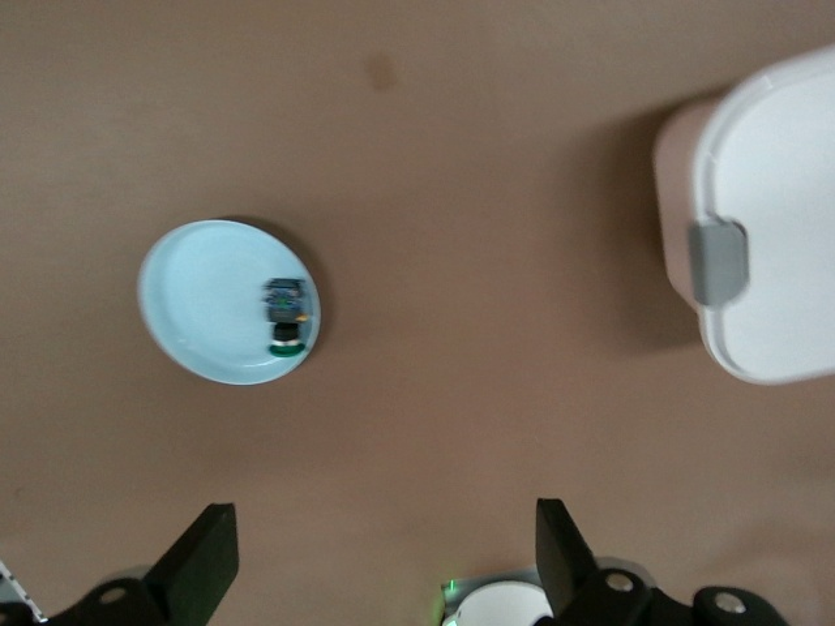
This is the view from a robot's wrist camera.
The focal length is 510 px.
> would the light blue plate be more than 30 centimeters across
no
